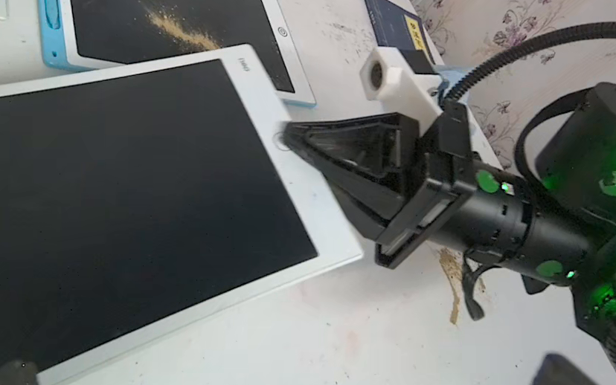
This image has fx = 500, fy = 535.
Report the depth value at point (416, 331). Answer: Close to 0.493m.
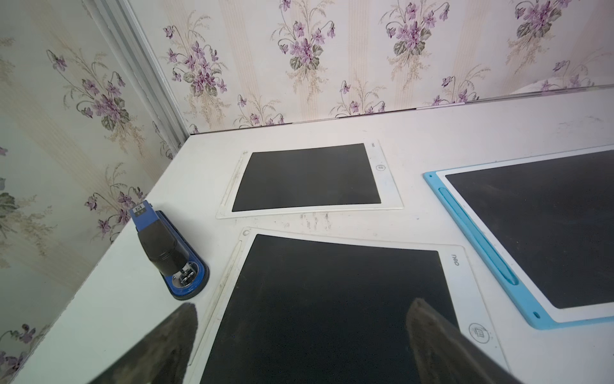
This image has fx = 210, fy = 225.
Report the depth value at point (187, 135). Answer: Close to 0.498m.
